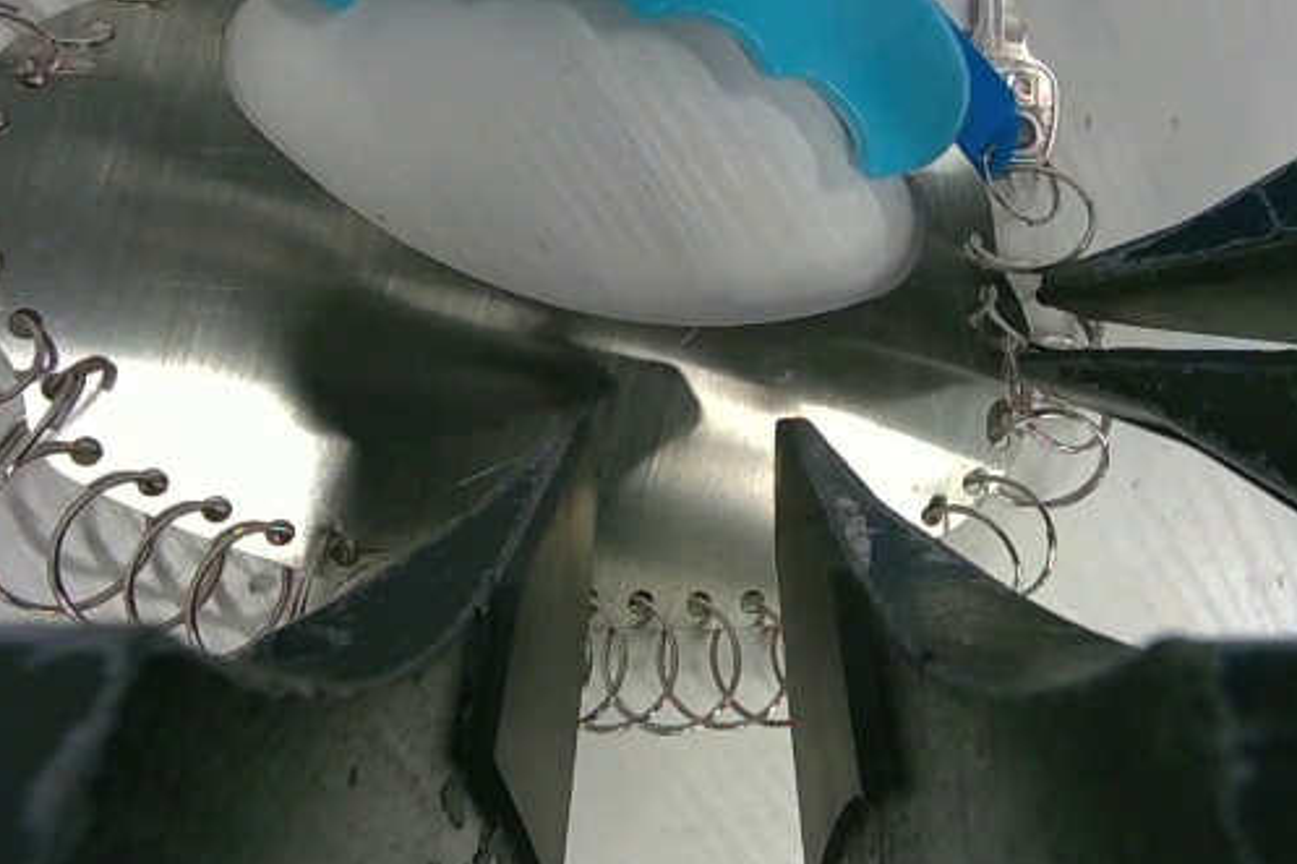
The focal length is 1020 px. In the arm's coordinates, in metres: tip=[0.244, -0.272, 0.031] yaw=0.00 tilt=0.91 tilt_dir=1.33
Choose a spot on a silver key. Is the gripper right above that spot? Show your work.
Silver key: at (998, 30)
Going straight down, the gripper lands at: (648, 425)
Gap right in the picture: about 0.065 m
Gap up in the picture: about 0.070 m
Picture right, in the arm's axes = (cos(yaw), sin(yaw)) = (cos(0.00), sin(0.00)) = (1.000, 0.000)
Picture up, in the arm's axes = (-sin(yaw), cos(yaw)) = (0.000, 1.000)
Move = gap right * picture right + gap up * picture up = 0.065 * (1.000, 0.000) + 0.070 * (0.000, 1.000) = (0.065, 0.070) m
Goal = tip + move = (0.244, -0.272) + (0.065, 0.070) = (0.309, -0.202) m
Distance to move = sqrt(0.065^2 + 0.070^2) = 0.096 m
Lined up (within 0.02 m)? 0.096 >= 0.02, so no
